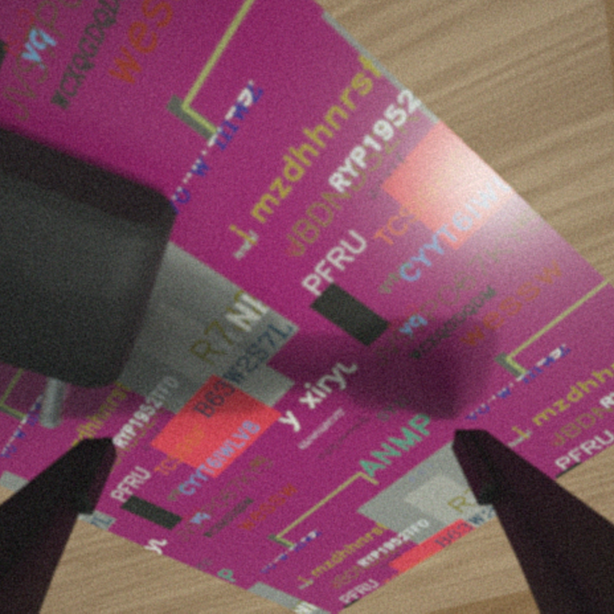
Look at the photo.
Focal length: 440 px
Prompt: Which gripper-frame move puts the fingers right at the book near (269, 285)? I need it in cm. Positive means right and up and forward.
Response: [-0.3, +3.2, +0.6]

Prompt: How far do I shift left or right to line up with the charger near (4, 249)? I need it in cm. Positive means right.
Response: -3.7

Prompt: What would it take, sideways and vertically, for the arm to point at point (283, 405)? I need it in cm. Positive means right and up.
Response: [+0.0, +0.3]

